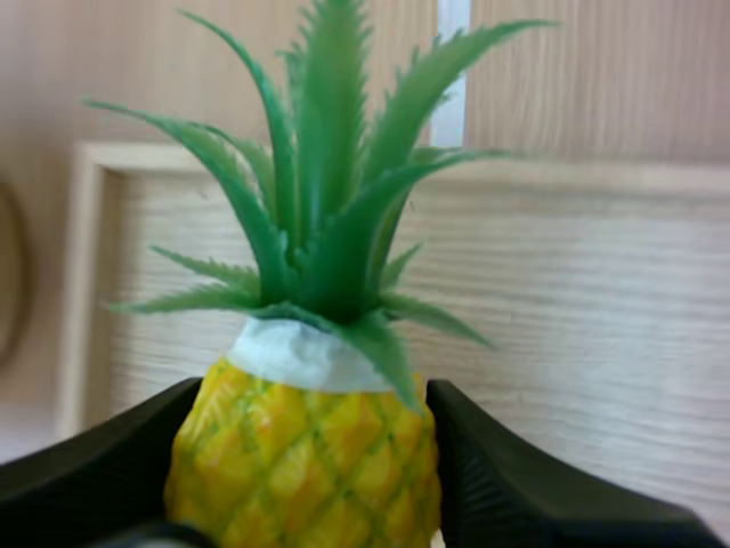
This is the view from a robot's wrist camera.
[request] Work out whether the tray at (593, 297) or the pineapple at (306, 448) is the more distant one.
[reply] the tray
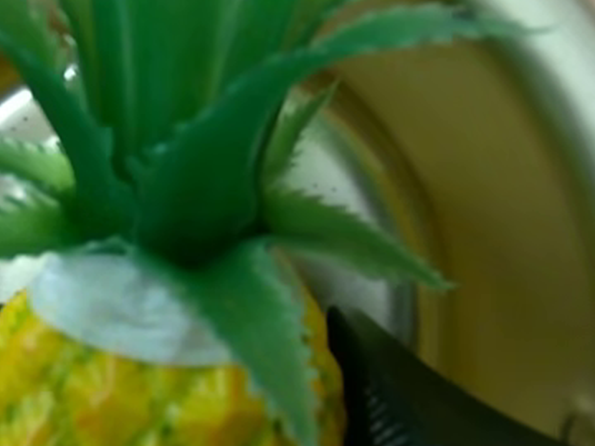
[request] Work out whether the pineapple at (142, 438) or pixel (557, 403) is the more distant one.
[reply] pixel (557, 403)
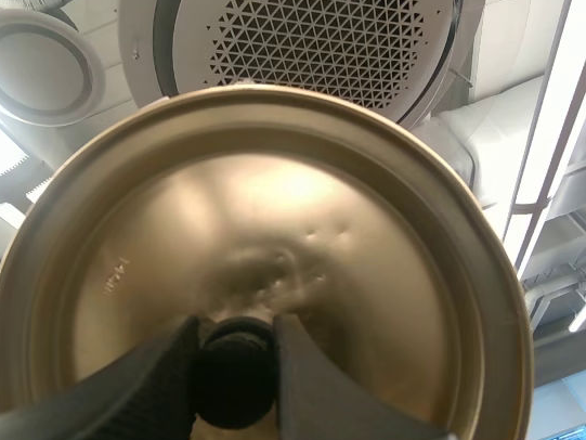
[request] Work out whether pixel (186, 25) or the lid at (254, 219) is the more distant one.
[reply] pixel (186, 25)
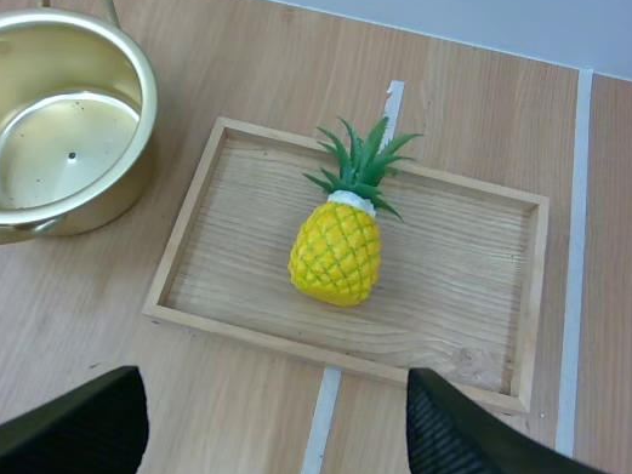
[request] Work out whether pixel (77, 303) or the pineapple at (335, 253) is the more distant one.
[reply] pixel (77, 303)
